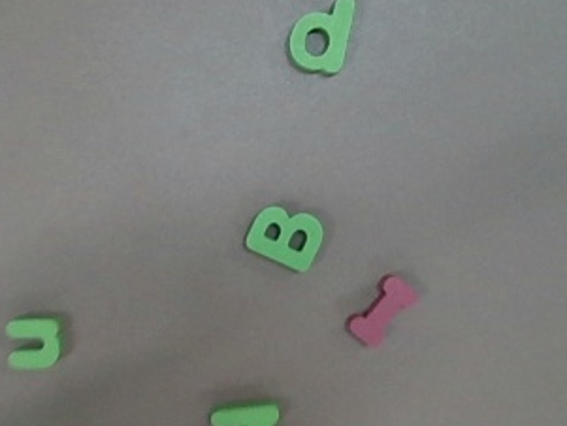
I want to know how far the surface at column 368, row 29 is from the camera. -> Roughly 329mm.
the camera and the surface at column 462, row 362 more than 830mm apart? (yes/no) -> No.
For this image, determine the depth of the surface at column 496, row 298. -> 344mm from the camera.
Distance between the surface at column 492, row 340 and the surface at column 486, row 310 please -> 15mm or so.
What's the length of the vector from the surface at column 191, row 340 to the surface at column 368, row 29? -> About 159mm, straight-line.
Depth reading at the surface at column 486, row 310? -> The surface at column 486, row 310 sits about 344mm away.
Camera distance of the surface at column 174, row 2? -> About 321mm from the camera.
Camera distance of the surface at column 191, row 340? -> It's roughly 334mm from the lens.
